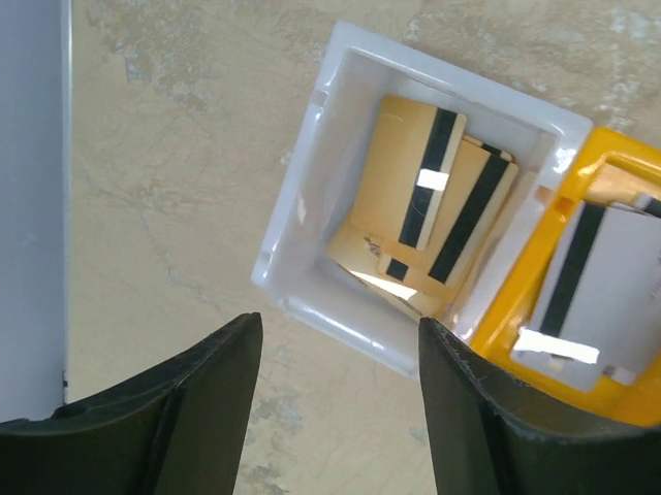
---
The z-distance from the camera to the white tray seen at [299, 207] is 0.24 metres.
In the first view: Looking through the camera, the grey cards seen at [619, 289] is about 0.25 metres away.
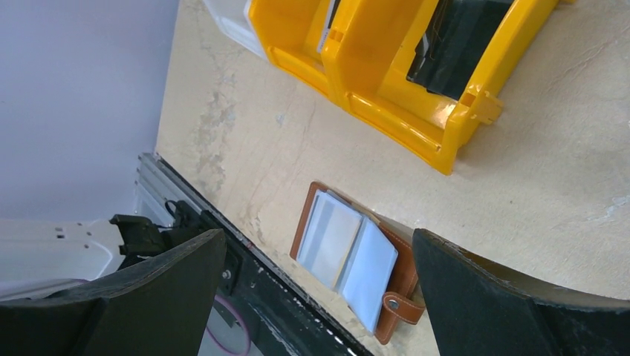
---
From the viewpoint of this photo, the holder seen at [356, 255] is 0.33 metres away.
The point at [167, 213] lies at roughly 0.61 metres from the camera.
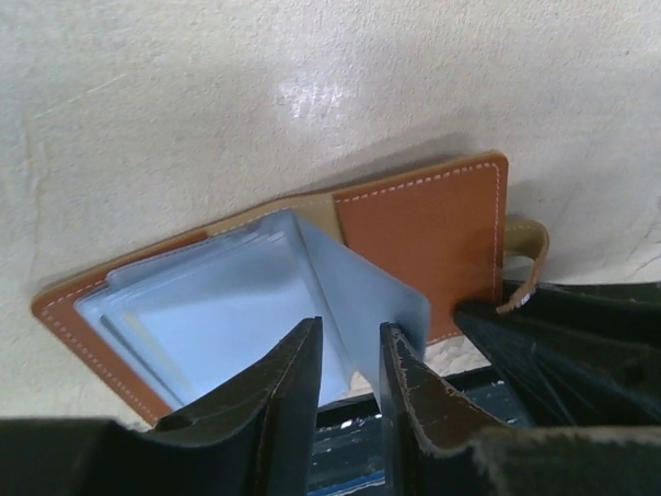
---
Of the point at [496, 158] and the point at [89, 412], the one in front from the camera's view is the point at [496, 158].
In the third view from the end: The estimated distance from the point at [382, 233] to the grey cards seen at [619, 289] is 0.15 metres.
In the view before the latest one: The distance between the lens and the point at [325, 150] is 0.37 metres.
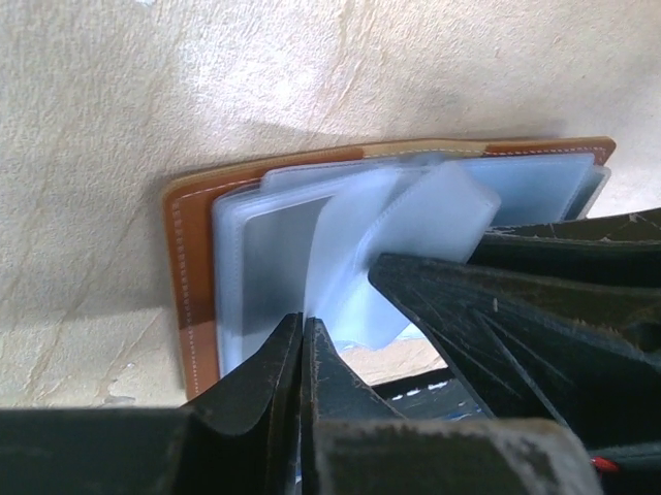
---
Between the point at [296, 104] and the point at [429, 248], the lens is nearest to the point at [296, 104].
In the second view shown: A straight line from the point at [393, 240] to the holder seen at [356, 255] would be 0.05 metres long.
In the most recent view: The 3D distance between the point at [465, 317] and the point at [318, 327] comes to 0.04 metres.
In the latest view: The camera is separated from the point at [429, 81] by 0.13 metres.
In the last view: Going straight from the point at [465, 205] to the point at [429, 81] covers 0.04 metres.
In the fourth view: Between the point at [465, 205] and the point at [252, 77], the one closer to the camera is the point at [252, 77].
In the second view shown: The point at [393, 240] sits 0.30 metres from the camera.
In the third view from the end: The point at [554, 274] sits 0.23 metres from the camera.
